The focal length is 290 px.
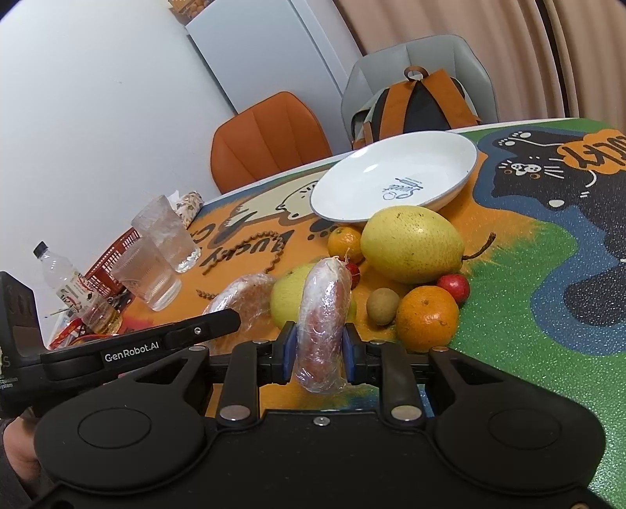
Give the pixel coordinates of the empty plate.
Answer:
(462, 172)

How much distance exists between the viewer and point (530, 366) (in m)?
0.137

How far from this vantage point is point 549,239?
193 millimetres

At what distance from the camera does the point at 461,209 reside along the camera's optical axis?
0.275 m

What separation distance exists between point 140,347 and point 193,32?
1.404 meters

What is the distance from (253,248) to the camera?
416 millimetres

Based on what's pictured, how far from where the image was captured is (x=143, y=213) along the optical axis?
0.425 metres

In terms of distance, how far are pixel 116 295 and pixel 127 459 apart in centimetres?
70.1

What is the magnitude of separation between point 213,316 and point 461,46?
0.857m

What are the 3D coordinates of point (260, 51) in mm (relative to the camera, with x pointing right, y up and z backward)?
(-247, 839, -950)

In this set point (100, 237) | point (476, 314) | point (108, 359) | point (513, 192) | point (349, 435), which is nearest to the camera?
point (349, 435)

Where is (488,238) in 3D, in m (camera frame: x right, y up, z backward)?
(0.149, 0.018, -0.230)

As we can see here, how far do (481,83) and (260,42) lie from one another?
858 mm

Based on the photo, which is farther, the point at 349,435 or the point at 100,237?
the point at 100,237

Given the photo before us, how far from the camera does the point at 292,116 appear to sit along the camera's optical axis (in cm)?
102.9

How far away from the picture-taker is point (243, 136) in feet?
3.624

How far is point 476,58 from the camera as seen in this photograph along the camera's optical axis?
55.4 centimetres

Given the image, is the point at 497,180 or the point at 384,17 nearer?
the point at 497,180

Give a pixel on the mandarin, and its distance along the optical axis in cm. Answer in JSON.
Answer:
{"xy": [427, 317], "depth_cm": 16.6}
